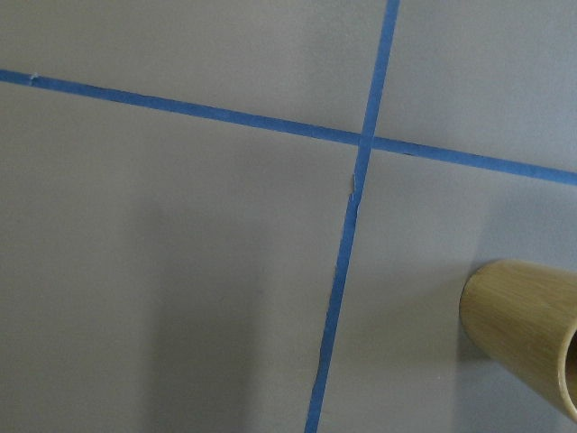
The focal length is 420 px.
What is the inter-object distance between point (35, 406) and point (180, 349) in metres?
0.13

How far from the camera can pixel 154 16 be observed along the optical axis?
0.35 meters

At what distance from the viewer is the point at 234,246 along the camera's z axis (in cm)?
34.6

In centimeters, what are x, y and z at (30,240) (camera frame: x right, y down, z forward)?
(-21.8, 2.1, 34.9)

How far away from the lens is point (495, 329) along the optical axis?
28.6 cm

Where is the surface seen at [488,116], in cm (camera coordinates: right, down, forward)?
(16.3, -8.1, 34.2)

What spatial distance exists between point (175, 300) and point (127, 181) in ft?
0.35

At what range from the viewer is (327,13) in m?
0.34

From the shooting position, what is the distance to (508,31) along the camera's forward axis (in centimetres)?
34.1

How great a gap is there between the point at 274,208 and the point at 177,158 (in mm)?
91

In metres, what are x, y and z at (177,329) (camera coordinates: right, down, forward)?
(-0.093, 0.095, 0.347)

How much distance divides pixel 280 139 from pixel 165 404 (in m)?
0.24

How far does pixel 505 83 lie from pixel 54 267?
404mm

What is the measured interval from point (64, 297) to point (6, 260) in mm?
58

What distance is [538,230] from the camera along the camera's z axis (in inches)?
13.42

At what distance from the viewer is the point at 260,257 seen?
0.35m

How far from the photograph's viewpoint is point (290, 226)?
345 millimetres

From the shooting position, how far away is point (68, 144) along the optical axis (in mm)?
349
